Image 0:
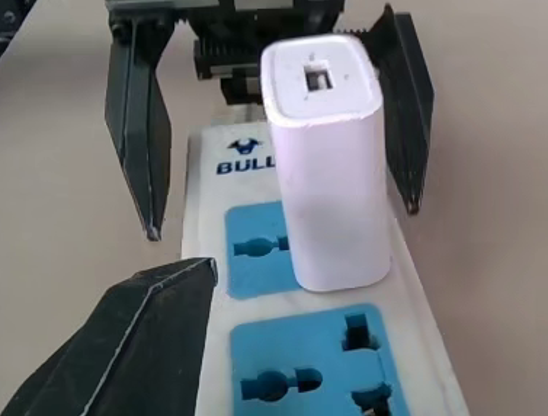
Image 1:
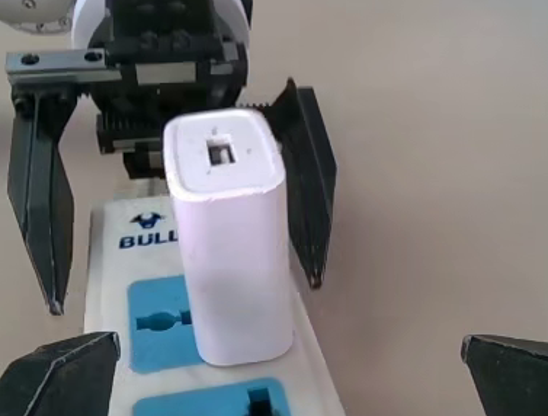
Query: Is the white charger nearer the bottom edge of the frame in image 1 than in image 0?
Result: yes
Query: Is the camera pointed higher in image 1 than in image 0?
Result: yes
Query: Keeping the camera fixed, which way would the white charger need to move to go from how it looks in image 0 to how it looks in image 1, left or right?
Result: left
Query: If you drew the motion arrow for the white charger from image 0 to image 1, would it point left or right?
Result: left
